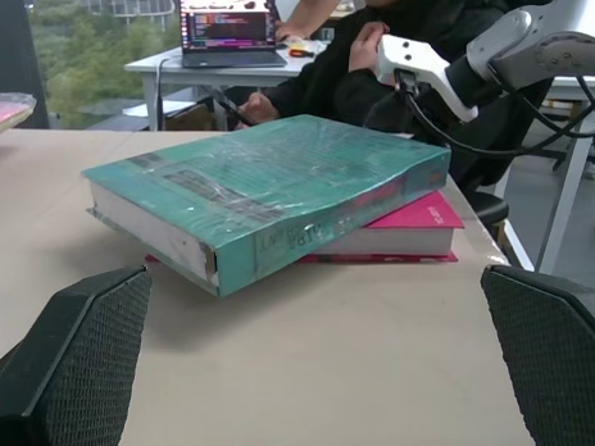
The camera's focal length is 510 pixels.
Camera-to-spot at (504, 333) range? No need to be exact. Answer: 4 inches
Camera-to-spot at (304, 292) range? No need to be exact. Answer: 14 inches
Camera-to-spot at (321, 368) range? No need to be exact. Answer: 11 inches
